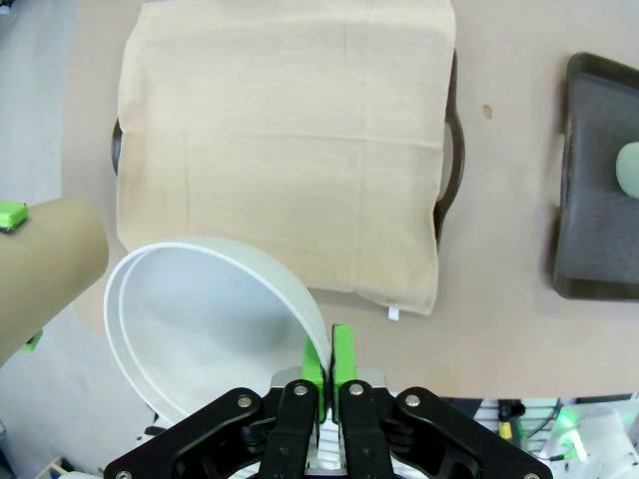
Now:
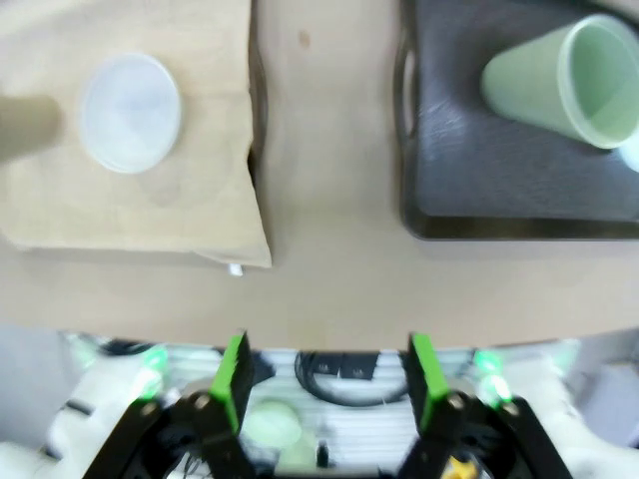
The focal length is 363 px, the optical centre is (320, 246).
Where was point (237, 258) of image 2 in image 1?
[400, 303]
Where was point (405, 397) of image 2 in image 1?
hidden
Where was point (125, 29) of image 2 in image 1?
[317, 63]
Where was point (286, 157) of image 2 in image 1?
[461, 214]
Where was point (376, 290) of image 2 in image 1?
[514, 342]
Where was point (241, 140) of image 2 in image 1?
[429, 193]
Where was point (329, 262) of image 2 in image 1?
[481, 314]
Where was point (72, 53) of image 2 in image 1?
[250, 73]
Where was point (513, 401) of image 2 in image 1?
on the gripper
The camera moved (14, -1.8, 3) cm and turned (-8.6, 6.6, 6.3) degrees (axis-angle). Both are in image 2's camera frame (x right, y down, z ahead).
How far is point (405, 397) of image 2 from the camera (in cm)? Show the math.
Same point in image 1: hidden, so can't triangulate
Depth by eye: about 65.3 cm
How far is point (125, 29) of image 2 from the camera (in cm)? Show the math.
Same point in image 1: (317, 63)
Lens distortion: too large to triangulate
Depth by eye: about 29.8 cm
